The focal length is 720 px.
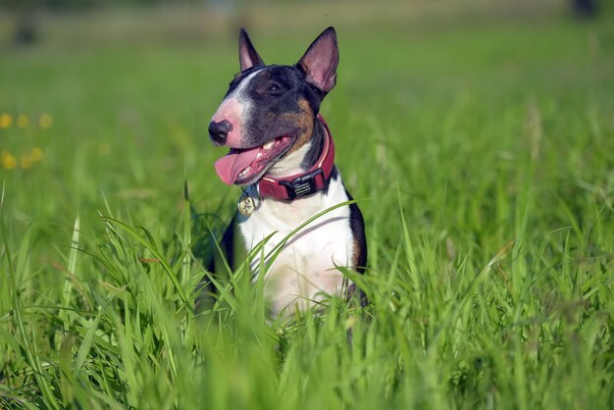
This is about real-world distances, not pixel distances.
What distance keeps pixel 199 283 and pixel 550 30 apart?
23.5m

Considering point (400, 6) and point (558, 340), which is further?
point (400, 6)

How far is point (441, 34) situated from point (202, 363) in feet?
89.5

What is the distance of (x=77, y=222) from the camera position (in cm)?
335

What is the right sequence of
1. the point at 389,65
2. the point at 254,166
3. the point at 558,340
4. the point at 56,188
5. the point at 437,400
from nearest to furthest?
the point at 437,400 < the point at 558,340 < the point at 254,166 < the point at 56,188 < the point at 389,65

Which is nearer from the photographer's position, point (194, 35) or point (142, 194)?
point (142, 194)

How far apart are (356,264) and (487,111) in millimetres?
4187

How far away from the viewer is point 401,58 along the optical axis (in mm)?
19344

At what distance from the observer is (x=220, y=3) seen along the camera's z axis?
46.0 m

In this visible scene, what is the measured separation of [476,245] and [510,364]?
52.0 inches

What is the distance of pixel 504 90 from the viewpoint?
1020cm

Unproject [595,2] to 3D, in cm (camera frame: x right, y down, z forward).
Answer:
(1241, -870, 3083)

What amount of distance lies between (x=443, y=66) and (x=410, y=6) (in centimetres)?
2593

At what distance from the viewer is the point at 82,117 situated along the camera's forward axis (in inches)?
412

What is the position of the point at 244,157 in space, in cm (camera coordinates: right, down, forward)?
(-26, -20, 295)

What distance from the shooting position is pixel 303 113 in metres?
3.04

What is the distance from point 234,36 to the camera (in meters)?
37.2

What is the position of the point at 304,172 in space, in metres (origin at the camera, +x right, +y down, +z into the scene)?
(-0.01, -0.14, 3.08)

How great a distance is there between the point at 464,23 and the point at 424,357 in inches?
1337

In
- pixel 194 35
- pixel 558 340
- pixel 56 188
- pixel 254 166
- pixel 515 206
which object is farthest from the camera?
pixel 194 35

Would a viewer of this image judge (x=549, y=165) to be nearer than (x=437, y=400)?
No

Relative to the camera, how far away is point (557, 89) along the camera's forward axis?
9.19 m

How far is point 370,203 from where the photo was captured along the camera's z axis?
4055mm
